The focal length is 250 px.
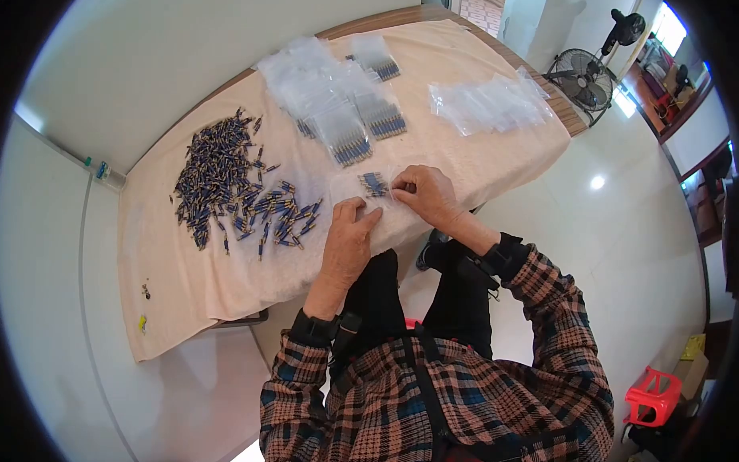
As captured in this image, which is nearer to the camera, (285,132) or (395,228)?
(395,228)

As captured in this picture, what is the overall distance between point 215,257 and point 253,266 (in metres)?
0.098

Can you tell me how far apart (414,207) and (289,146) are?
28.4 cm

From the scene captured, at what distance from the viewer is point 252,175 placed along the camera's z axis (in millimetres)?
454

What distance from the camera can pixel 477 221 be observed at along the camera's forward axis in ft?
1.077

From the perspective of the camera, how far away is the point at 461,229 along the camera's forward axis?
0.324 m

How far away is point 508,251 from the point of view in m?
0.299

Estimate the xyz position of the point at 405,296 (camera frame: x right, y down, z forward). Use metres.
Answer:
(0.165, 0.302, 1.096)

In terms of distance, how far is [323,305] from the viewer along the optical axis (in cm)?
33.8

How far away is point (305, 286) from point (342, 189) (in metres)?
0.177

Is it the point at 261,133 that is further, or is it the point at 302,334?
the point at 261,133

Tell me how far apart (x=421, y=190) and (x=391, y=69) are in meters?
0.345

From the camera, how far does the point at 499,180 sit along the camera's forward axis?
40.1 cm

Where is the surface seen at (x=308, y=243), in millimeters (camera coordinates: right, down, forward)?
(-102, 21, 401)

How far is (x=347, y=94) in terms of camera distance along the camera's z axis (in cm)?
42.3

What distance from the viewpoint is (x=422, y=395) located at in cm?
21.8

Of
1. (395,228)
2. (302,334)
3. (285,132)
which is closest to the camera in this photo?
(302,334)

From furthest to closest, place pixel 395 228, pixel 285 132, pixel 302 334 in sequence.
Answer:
pixel 285 132 → pixel 395 228 → pixel 302 334

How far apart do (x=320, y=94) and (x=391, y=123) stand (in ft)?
0.483

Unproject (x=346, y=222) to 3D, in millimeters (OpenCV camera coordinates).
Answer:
(-33, -13, 352)

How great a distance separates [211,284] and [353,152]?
1.204ft

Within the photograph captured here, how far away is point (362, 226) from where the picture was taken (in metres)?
0.353

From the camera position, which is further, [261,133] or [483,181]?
[261,133]
